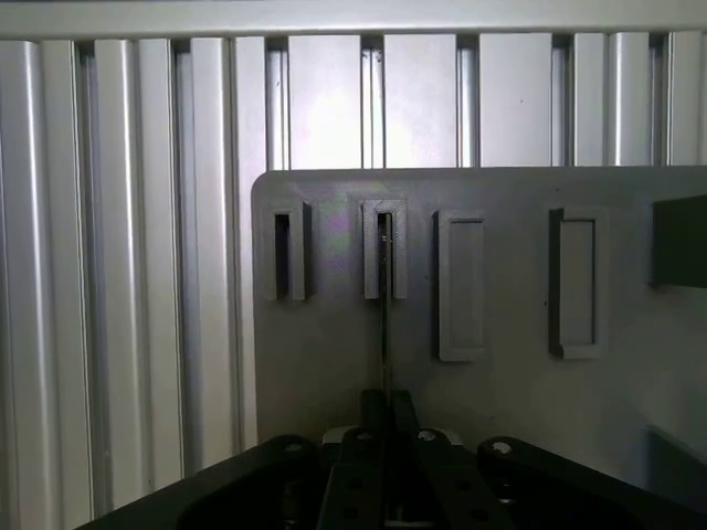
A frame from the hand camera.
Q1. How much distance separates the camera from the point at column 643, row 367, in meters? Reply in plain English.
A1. The depth at the point at column 643, row 367 is 0.176 m.

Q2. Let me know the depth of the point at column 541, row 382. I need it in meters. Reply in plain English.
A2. Measured from the camera, the point at column 541, row 382 is 0.176 m away.

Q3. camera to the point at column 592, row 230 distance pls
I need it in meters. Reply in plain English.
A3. The depth of the point at column 592, row 230 is 0.166 m.

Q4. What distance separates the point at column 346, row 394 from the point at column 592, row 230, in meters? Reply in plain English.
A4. The segment joining the point at column 346, row 394 and the point at column 592, row 230 has a length of 0.116 m.

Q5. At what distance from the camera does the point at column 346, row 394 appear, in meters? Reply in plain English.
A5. The camera's distance to the point at column 346, row 394 comes out to 0.177 m.

